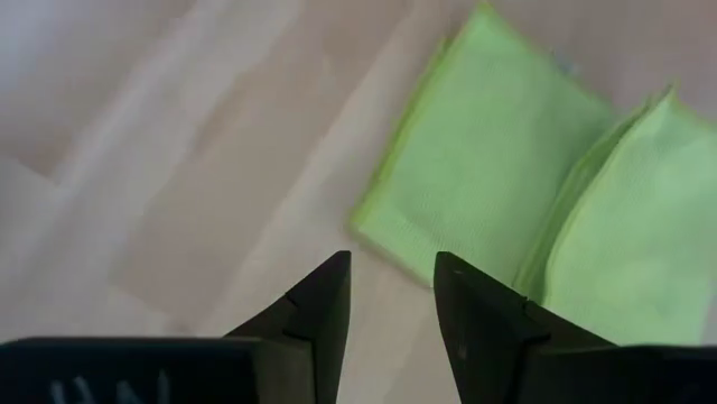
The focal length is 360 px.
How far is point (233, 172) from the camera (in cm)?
17.7
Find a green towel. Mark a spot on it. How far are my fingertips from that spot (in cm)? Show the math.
Where the fingertips would meet: pixel (395, 268), depth ≈ 11.0 cm
Green towel: pixel (504, 122), depth ≈ 20.7 cm
Ahead = object depth - fingertip depth = 20.7 - 11.0 = 9.7 cm
Right of the fingertips ≈ 7.2 cm
Down from the fingertips ≈ -6.6 cm
Straight-line distance = sqrt(ahead^2 + right^2 + down^2) = sqrt(9.7^2 + 7.2^2 + (-6.6)^2) = 13.8 cm
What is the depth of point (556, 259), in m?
0.202
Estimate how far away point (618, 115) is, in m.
0.222
